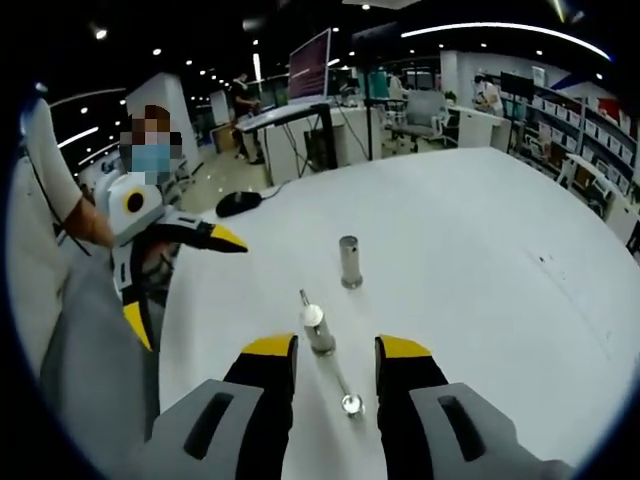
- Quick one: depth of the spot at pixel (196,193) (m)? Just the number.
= 2.796
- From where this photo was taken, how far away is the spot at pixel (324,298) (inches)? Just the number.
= 9.6
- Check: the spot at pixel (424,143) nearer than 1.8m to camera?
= Nope.
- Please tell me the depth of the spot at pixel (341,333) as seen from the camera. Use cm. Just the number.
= 20.7
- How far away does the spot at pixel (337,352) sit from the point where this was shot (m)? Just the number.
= 0.191
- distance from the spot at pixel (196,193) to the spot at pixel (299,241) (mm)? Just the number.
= 3306
